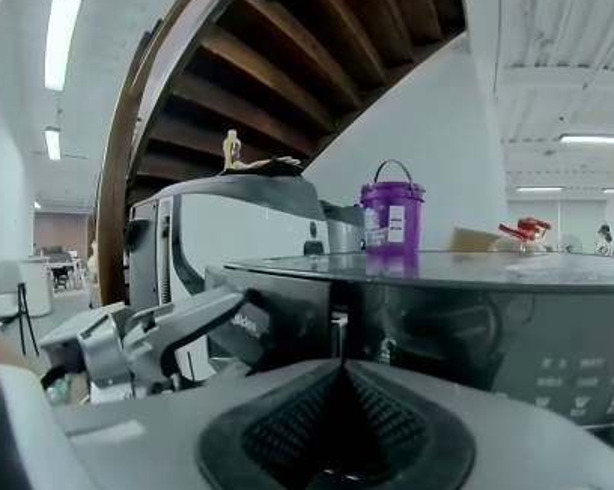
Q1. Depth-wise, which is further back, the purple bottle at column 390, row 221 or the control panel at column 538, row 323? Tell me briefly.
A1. Looks like the purple bottle.

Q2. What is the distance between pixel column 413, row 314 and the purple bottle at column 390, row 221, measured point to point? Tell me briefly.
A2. Roughly 39.5 cm.

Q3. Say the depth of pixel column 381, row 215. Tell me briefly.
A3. Maybe 50.3 cm.

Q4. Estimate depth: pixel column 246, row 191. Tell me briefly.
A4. The camera is 55.8 cm from pixel column 246, row 191.

